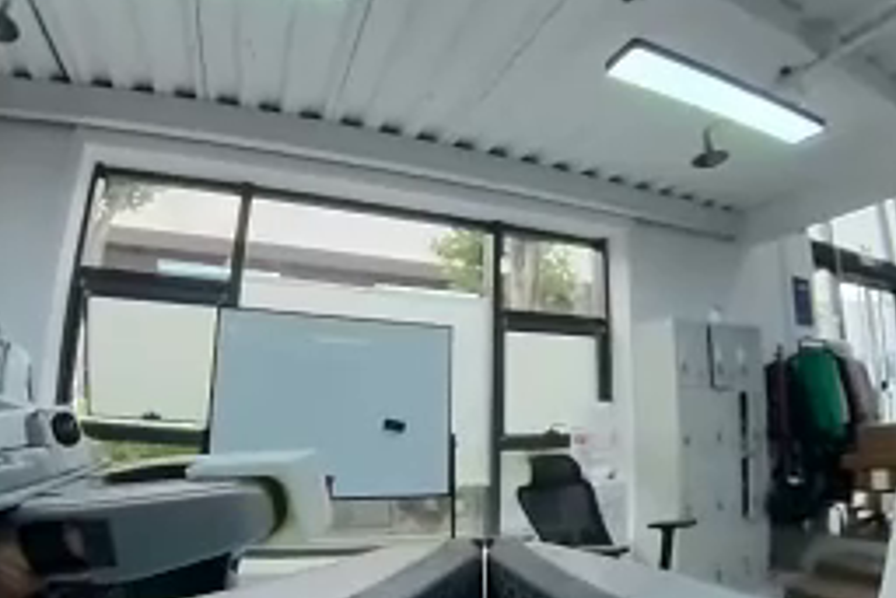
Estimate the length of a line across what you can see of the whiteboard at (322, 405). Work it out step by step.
True span ~ 114.9 cm
Endpoints: (215, 396), (449, 417)
Apparent span = sqrt((449 - 215)**2 + (417 - 396)**2) = 235 px
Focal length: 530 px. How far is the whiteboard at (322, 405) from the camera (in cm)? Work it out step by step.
Distance from the camera = focal length * true span / apparent span = 530 * 114.9 / 235 = 259.1 cm
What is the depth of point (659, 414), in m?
3.205
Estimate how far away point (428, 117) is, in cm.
296.1
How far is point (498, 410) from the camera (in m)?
3.476
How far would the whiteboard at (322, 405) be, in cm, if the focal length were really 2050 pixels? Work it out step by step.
Distance from the camera = focal length * true span / apparent span = 2050 * 114.9 / 235 = 1002.3 cm
